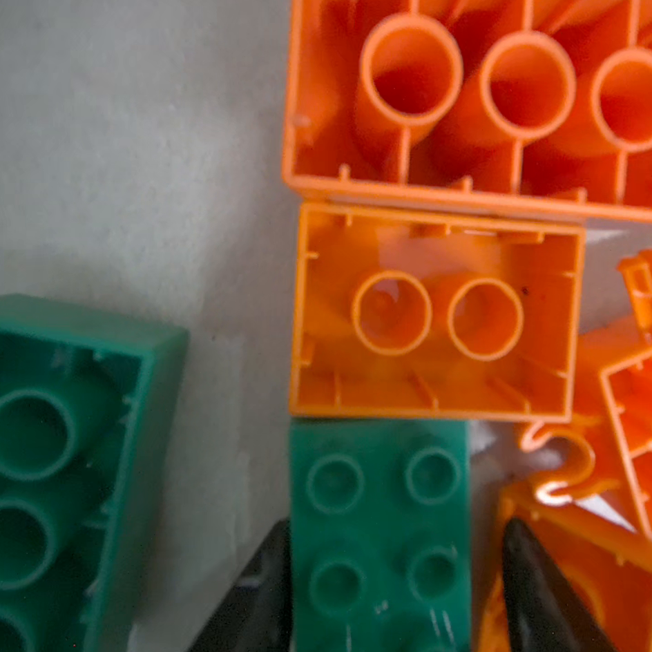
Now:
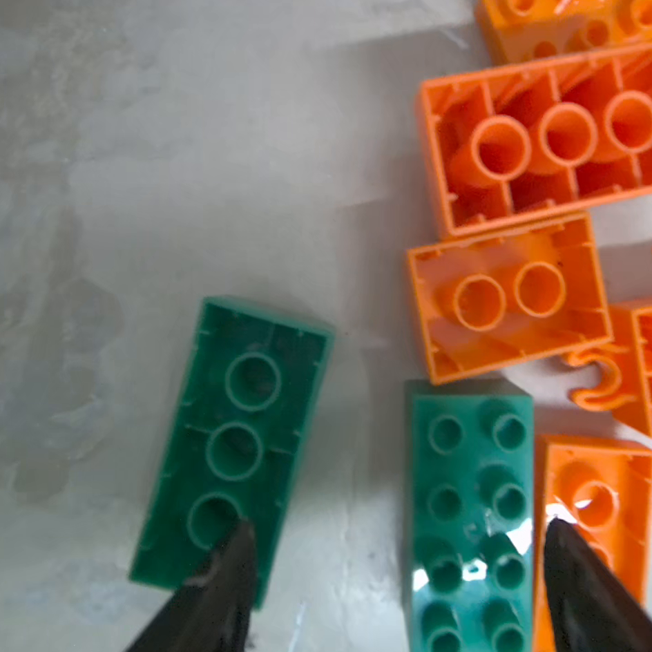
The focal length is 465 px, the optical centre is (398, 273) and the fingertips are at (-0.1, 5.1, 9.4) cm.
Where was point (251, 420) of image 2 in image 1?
[33, 495]
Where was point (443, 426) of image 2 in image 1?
[329, 472]
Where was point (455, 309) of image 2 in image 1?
[354, 313]
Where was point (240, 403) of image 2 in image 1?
[9, 470]
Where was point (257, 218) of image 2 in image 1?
[63, 175]
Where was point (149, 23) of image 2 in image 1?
out of view
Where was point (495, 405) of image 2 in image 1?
[409, 433]
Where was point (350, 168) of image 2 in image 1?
[203, 95]
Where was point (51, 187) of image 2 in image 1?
out of view
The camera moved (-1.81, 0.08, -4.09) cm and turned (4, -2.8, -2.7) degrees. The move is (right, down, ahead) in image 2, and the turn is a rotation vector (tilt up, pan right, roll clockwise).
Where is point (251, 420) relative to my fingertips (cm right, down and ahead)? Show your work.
Match in image 1: (33, 495)
Lens distortion: small
Without the rotation = (33, 495) rotated by (-4, 2.8, 2.7) degrees = (46, 510)
Disparity in x = 46 - 251 = -205 px
Pixels from centre = 46 - 398 = -352 px
Depth = (focal length * move right - pixels from centre * move ahead) / disparity = (465 * (-1.81) - (-352) * (-4.09)) / (-205) = (-841.65 - 1439.68) / (-205) = -2281.33 / (-205) = 11.1 cm
Right of the camera ~ -3.5 cm
Down from the camera ~ 3.3 cm
Offset = (right, down, depth) - fingertips = (-3.5, 3.3, 11.1) - (-0.1, 5.1, 9.4) = (-3.4, -1.8, 1.7) cm
Between the fingers? no
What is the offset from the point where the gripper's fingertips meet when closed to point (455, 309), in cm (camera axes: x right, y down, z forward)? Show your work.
Match in image 1: (354, 313)
Lens distortion: small
Without the rotation = (354, 313) rotated by (-4, 2.8, 2.7) degrees = (374, 344)
Disparity in x = 374 - 455 = -81 px
Pixels from centre = 374 - 398 = -24 px
Depth = (focal length * move right - pixels from centre * move ahead) / disparity = (465 * (-1.81) - (-24) * (-4.09)) / (-81) = (-841.65 - 98.16) / (-81) = -939.81 / (-81) = 11.6 cm
Right of the camera = (x - centre x) * depth / focal length = (455 - 398) * 11.6 / 465 = 1.4 cm
Down from the camera = (y - centre y) * depth / focal length = (309 - 273) * 11.6 / 465 = 0.9 cm
Offset = (right, down, depth) - fingertips = (1.4, 0.9, 11.6) - (-0.1, 5.1, 9.4) = (1.5, -4.2, 2.2) cm
Between the fingers? no
